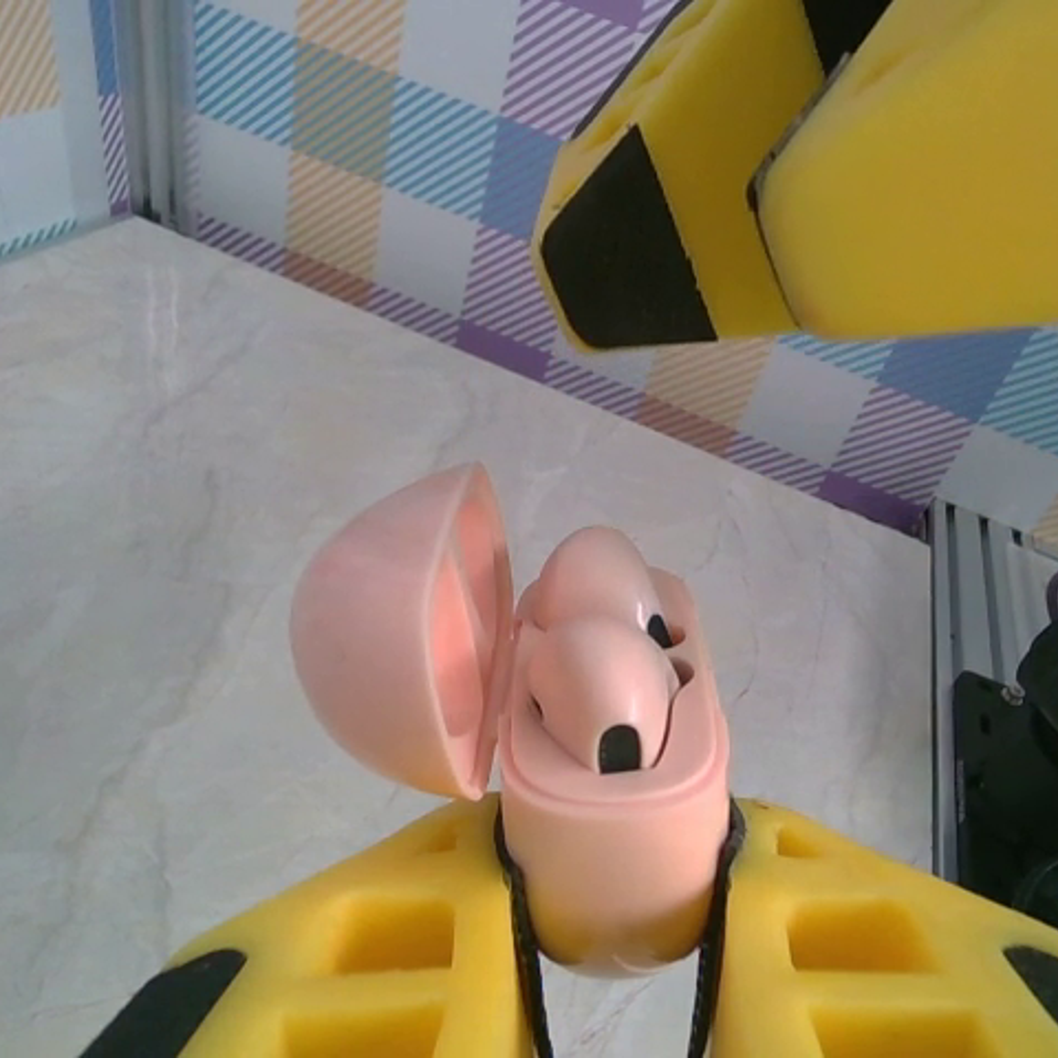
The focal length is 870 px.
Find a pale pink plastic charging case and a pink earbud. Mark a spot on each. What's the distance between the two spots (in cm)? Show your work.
Pale pink plastic charging case: at (411, 640), depth ~ 7.8 cm
Pink earbud: at (600, 682), depth ~ 7.1 cm
Offset across the image ~ 1.7 cm
Depth offset = 7.8 - 7.1 = 0.7 cm
Total distance = sqrt(offset across the image**2 + depth offset**2) = sqrt(1.7**2 + 0.7**2) = 1.8 cm
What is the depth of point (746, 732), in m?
0.476
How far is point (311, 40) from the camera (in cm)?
67.5
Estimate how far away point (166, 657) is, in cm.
41.0
